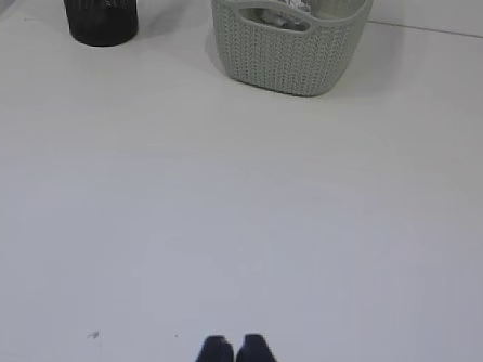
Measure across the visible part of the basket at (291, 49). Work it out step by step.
Real span ≈ 14.0 cm
Opposite edges: (217, 48), (355, 48)
Span in the image = 355 − 217 = 138 px
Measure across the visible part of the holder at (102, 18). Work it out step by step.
Real span ≈ 7.6 cm
Opposite edges: (68, 23), (138, 23)
Span in the image = 138 − 68 = 70 px
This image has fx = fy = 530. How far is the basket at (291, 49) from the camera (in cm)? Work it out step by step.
Distance = focal length × real span / span in the image = 530 × 14.0 / 138 = 53.8 cm
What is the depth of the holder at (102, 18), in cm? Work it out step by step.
Distance = focal length × real span / span in the image = 530 × 7.6 / 70 = 57.5 cm
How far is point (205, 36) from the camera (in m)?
0.628
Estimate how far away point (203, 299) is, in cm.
38.9
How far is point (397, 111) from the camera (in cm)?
55.2
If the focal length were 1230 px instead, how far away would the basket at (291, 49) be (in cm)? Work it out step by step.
Distance = focal length × real span / span in the image = 1230 × 14.0 / 138 = 124.8 cm
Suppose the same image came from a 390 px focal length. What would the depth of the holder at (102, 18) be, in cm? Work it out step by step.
Distance = focal length × real span / span in the image = 390 × 7.6 / 70 = 42.3 cm
